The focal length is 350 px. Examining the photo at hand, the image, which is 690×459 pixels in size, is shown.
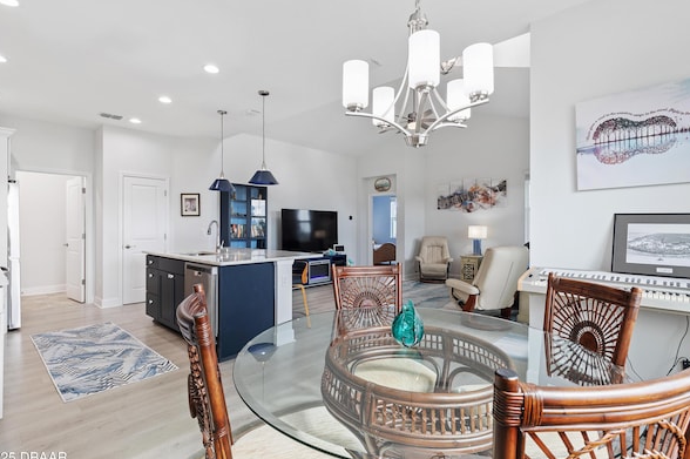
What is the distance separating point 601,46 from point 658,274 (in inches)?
57.2

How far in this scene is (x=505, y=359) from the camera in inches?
54.8

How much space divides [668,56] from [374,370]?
2.40 meters

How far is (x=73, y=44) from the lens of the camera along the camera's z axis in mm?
2895

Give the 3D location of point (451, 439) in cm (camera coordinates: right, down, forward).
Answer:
(28, 55, 93)

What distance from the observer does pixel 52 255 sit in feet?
20.6

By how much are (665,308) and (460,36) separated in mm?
2259

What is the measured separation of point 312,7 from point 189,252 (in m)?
3.11

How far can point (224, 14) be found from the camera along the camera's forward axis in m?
2.50

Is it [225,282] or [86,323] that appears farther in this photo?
[86,323]

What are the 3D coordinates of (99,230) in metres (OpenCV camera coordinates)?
(-3.64, 0.02, 5.29)

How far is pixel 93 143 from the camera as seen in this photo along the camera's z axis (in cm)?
542

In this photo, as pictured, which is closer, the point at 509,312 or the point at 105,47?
the point at 105,47

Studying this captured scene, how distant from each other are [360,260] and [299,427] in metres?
7.83

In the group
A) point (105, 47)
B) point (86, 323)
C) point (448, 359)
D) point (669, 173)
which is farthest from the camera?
point (86, 323)

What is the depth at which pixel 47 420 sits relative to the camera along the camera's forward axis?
2.17 meters

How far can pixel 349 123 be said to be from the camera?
733 centimetres

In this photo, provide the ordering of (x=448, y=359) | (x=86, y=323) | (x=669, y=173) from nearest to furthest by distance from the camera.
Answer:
(x=448, y=359)
(x=669, y=173)
(x=86, y=323)

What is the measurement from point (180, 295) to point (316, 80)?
8.65 feet

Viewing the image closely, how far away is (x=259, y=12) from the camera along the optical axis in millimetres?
2472

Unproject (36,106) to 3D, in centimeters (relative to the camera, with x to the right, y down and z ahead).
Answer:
(-377, -151, 437)

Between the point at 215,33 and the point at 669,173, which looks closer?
the point at 669,173

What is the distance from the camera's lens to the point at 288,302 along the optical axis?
3735 millimetres
